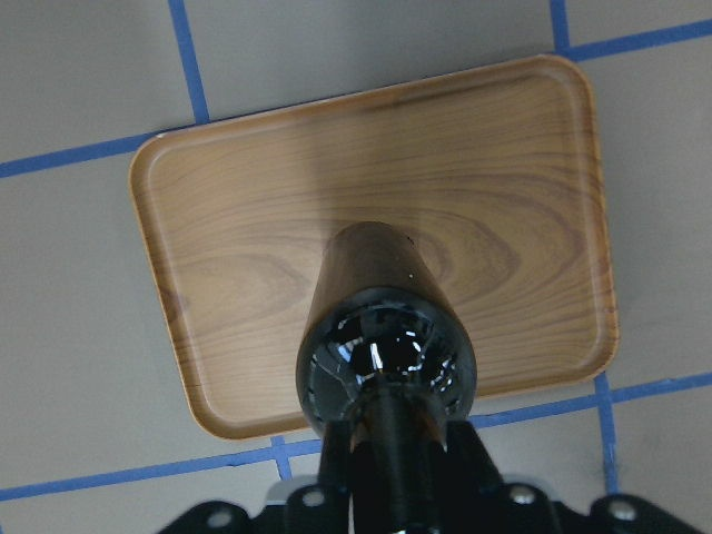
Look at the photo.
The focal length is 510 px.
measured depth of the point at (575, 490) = 39.3 cm.
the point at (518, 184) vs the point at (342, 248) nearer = The point at (342, 248).
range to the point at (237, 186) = 35.3 cm.
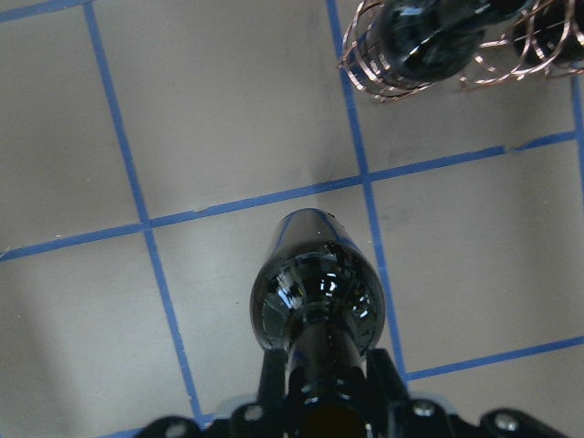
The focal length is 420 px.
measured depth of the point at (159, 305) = 47.3 cm.
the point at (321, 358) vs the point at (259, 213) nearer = The point at (321, 358).
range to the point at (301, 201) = 45.8 cm.
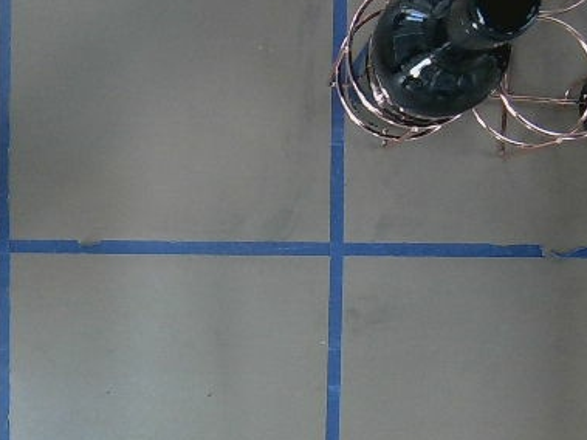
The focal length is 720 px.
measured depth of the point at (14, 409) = 52.0 cm.
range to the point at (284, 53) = 53.0 cm.
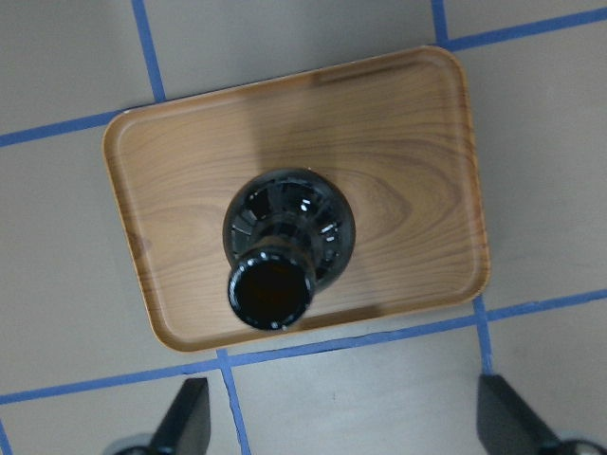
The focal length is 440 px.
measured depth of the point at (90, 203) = 39.3 cm.
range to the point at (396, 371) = 41.6 cm.
